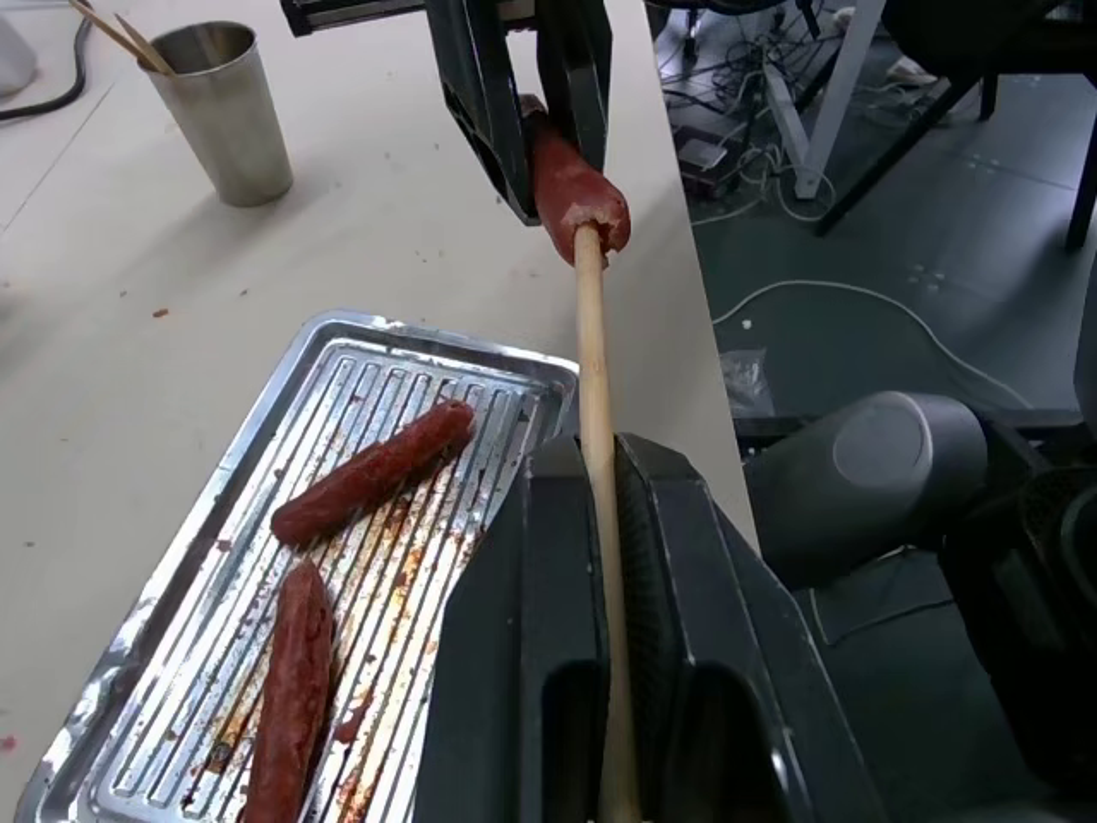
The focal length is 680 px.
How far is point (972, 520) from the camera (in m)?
0.367
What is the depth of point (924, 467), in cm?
38.2
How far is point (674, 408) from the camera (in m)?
0.306
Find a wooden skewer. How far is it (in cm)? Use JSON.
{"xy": [595, 367], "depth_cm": 10.4}
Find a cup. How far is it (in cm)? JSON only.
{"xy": [225, 107], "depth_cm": 35.7}
